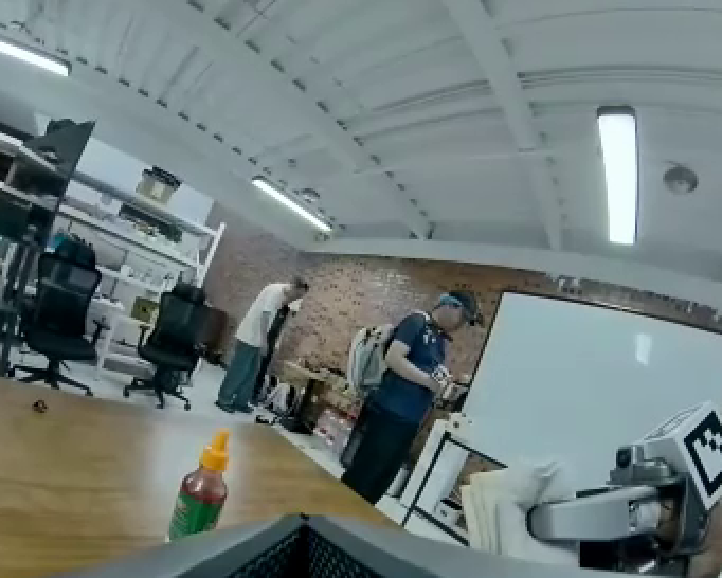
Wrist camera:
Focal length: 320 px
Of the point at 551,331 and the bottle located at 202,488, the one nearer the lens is the bottle located at 202,488.
